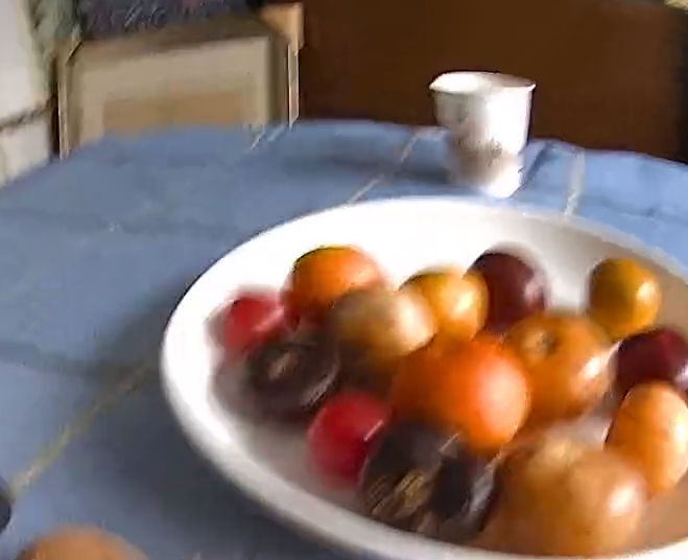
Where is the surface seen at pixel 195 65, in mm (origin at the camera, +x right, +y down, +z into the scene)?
(-307, -508, 1408)

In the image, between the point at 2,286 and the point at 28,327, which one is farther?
the point at 2,286

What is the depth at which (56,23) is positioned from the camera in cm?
156.3

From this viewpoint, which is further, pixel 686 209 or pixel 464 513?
pixel 686 209

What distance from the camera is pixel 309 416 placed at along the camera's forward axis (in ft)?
0.76

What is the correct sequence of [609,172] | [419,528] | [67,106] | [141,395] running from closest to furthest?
[419,528]
[141,395]
[609,172]
[67,106]

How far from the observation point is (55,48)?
1.57 metres

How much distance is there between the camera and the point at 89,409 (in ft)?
0.89

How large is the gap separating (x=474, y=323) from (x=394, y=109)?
3.759 ft

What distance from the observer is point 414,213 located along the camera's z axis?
14.38 inches

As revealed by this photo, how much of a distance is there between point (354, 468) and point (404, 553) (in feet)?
0.15

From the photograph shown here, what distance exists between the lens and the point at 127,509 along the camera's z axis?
215 millimetres

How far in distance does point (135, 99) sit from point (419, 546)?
150.8cm

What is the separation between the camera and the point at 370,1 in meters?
1.29

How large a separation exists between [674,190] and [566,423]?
0.37 m

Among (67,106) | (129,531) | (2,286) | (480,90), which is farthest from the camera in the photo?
(67,106)

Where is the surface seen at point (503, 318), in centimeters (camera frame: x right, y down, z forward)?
(7.0, 1.4, 27.8)

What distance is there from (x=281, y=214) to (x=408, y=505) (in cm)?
32.2

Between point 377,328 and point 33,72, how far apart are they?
5.344 ft

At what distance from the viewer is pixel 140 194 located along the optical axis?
0.54 m

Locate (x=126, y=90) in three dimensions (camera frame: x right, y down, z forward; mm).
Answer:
(-495, -489, 1483)

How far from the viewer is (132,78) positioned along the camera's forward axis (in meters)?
1.47

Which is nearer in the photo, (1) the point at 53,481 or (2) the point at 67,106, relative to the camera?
(1) the point at 53,481
